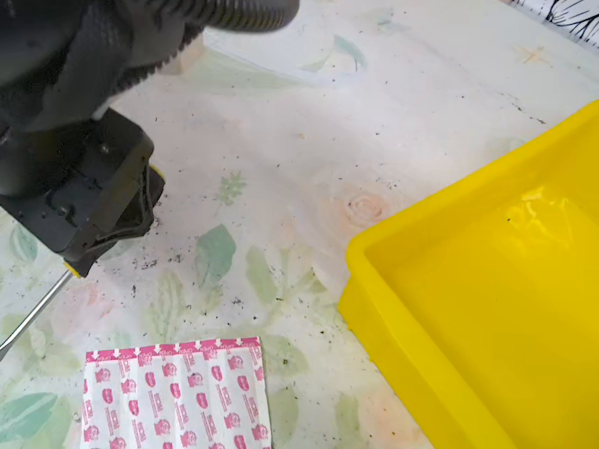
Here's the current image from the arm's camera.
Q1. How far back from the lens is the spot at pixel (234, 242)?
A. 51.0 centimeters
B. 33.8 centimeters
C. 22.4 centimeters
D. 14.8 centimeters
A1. B

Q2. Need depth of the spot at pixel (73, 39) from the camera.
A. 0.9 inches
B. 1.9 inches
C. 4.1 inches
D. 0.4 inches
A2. C

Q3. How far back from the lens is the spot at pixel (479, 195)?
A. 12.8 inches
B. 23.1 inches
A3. A

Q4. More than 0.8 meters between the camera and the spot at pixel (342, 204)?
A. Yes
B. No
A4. B

